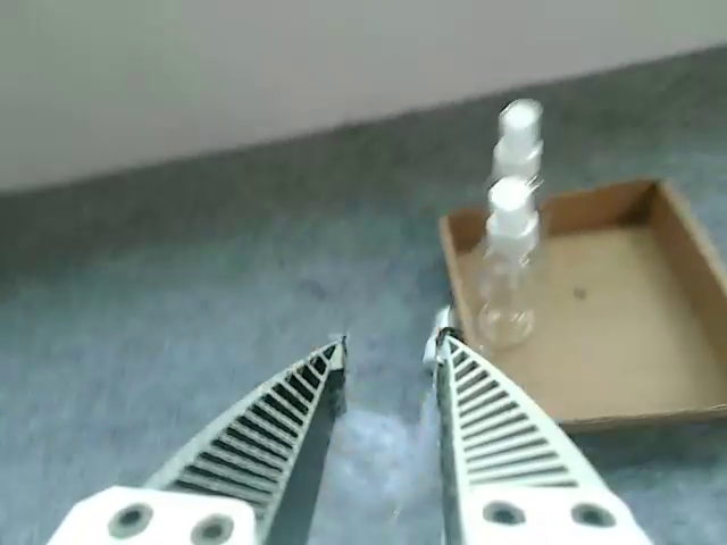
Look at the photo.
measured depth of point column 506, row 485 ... 0.082 meters.
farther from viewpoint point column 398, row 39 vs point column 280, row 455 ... Point column 398, row 39.
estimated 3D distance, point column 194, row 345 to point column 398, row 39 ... 0.294 meters.
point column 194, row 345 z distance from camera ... 0.378 meters.
